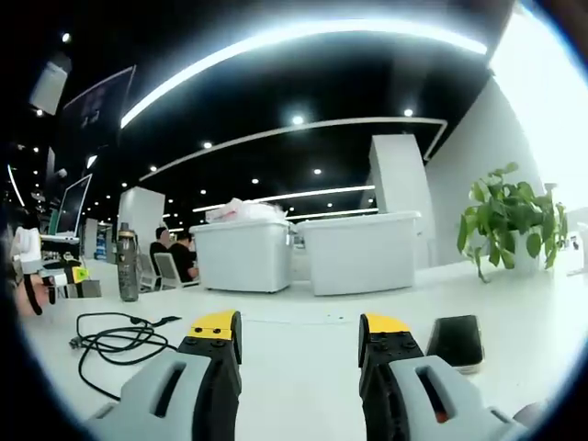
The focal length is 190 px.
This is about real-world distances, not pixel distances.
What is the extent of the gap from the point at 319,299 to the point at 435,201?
13.245ft

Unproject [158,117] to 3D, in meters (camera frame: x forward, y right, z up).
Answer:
(2.072, -2.286, 1.632)

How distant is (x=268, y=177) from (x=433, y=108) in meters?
3.752

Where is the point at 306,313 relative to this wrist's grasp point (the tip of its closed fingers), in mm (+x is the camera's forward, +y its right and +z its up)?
(294, -6, -163)

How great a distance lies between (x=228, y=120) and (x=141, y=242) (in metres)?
3.499

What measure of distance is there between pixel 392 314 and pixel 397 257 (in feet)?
0.800

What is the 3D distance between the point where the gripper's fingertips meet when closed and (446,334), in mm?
208

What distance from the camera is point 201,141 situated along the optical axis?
2.913 metres

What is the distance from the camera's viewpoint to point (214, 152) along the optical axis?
3.319 meters

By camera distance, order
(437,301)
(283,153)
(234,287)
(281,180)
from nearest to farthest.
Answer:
(437,301) < (234,287) < (283,153) < (281,180)

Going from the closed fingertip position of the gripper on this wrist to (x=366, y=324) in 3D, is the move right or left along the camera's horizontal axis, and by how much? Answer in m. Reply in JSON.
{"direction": "right", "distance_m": 0.021}

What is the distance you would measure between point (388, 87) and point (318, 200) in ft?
11.801

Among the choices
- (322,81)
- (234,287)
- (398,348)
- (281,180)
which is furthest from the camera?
(281,180)

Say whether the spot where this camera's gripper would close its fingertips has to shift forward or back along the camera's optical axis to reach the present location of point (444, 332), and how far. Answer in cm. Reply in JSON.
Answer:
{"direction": "forward", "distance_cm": 5.4}

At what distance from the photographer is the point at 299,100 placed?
2.313 meters

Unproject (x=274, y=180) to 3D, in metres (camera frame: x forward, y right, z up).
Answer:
(4.611, -0.726, 0.985)

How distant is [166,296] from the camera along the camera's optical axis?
20.99 inches

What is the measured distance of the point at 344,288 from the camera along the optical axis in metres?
0.568

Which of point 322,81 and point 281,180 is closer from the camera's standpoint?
point 322,81

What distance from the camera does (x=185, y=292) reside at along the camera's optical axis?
631 mm

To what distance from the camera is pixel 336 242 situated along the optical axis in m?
0.571

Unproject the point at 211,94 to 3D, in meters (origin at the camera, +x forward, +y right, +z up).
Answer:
(1.983, -1.242, 1.707)

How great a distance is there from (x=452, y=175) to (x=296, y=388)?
150.06 inches

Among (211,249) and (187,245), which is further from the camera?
(187,245)

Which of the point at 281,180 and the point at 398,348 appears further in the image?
the point at 281,180

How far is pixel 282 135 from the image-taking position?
3.071m

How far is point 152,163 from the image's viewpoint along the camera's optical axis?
3170 mm
